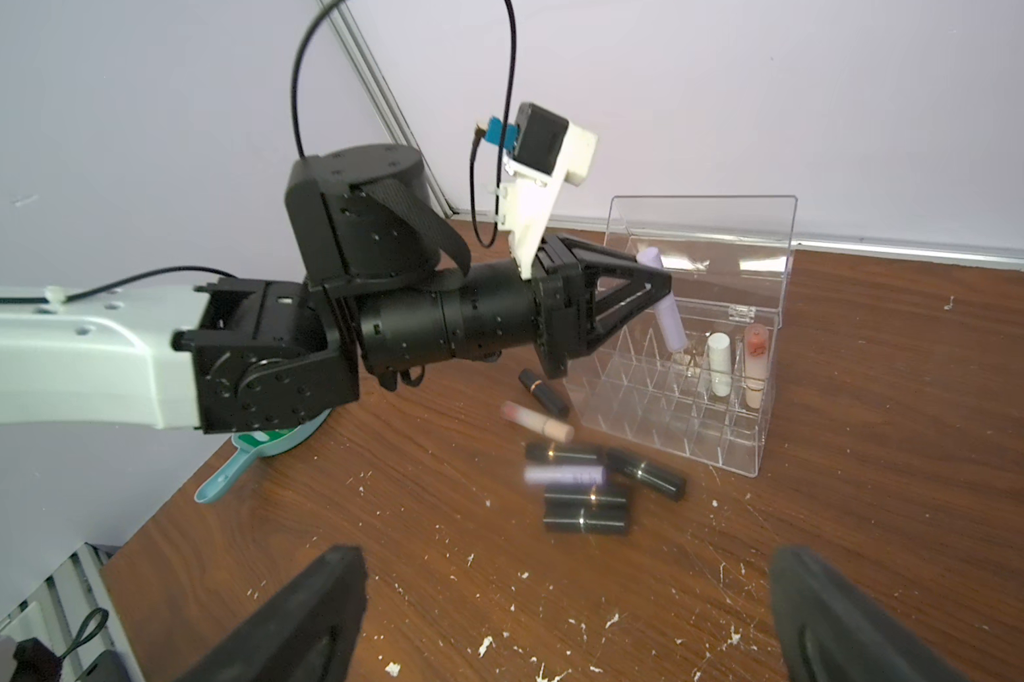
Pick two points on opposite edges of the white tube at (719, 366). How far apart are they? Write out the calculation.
True span ≈ 5.9 cm
Edges: (717, 332), (722, 397)
Span in the image = sqrt((722 - 717)^2 + (397 - 332)^2) = 65 px
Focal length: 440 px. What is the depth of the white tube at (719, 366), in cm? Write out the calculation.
Depth = focal length * true span / span in the image = 440 * 5.9 / 65 = 39.9 cm
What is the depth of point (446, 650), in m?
0.38
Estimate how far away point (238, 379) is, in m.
0.24
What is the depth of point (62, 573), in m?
0.59
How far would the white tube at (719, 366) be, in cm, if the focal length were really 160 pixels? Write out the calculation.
Depth = focal length * true span / span in the image = 160 * 5.9 / 65 = 14.5 cm
